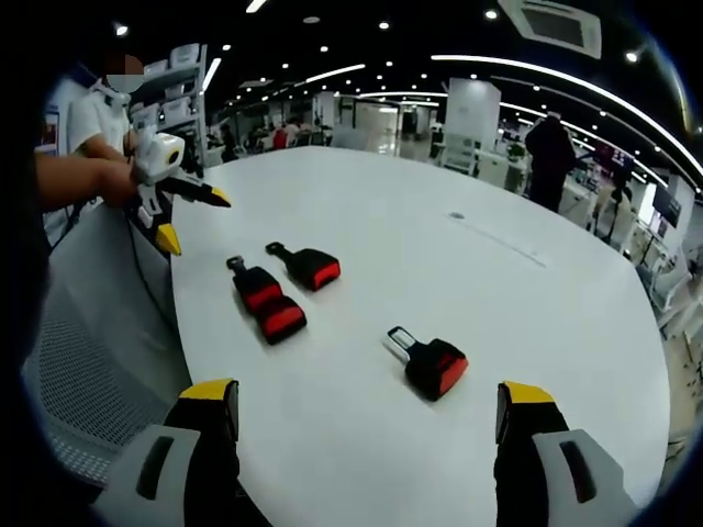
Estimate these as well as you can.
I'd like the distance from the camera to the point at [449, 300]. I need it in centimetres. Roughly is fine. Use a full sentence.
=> The camera sees the point at [449, 300] at a depth of 31 centimetres.
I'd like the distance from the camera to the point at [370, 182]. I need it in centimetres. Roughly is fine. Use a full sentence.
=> The camera sees the point at [370, 182] at a depth of 77 centimetres.
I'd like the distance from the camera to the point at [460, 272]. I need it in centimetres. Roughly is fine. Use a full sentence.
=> The camera sees the point at [460, 272] at a depth of 36 centimetres.
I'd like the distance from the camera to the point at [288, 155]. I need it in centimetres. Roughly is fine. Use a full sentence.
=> The camera sees the point at [288, 155] at a depth of 137 centimetres.
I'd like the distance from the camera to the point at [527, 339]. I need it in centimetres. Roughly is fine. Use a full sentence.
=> The camera sees the point at [527, 339] at a depth of 25 centimetres.
